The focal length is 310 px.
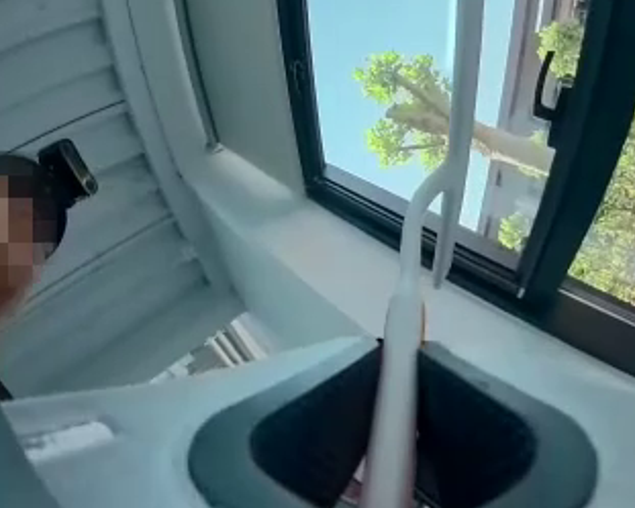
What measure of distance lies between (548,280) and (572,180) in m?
0.248

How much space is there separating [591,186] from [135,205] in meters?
1.950

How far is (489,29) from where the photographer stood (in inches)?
15.11

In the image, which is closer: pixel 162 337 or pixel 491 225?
pixel 491 225

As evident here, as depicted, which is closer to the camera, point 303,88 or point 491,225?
point 491,225

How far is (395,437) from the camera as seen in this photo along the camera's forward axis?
0.093 meters

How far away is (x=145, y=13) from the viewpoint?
100.9 centimetres

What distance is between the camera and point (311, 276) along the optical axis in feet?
2.714

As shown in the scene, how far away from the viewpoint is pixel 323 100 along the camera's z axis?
85.4cm

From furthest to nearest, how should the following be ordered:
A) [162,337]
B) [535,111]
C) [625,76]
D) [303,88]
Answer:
[162,337]
[303,88]
[535,111]
[625,76]

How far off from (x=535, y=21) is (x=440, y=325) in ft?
2.097

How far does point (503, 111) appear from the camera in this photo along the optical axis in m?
0.460

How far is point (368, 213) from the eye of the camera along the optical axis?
0.880 meters

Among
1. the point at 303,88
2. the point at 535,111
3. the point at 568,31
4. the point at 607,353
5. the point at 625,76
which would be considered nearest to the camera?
the point at 625,76

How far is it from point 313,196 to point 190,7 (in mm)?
915

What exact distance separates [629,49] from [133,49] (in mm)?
1638

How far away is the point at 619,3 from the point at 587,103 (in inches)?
6.04

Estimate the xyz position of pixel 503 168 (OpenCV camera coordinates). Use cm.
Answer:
(37.4, -16.6, 53.4)

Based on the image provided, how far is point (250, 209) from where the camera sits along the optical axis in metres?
1.069

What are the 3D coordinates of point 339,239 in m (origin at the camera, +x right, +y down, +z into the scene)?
(0.063, -0.040, 0.898)

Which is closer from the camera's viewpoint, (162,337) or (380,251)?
(380,251)

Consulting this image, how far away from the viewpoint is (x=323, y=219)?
3.181 ft

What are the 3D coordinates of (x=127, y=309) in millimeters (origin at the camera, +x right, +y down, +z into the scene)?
(-1187, 371, 1928)
